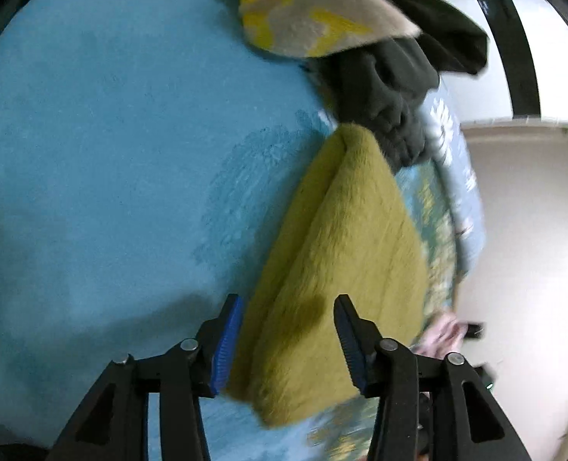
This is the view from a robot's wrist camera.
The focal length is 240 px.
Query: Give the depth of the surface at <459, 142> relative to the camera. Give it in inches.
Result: 24.8in
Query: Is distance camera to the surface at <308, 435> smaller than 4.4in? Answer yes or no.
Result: no
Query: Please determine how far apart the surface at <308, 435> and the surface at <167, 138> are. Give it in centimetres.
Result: 33.3cm
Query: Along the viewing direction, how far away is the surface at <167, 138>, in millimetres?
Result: 122mm
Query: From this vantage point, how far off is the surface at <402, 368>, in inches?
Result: 2.3in
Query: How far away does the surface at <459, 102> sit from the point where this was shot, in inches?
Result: 47.5in
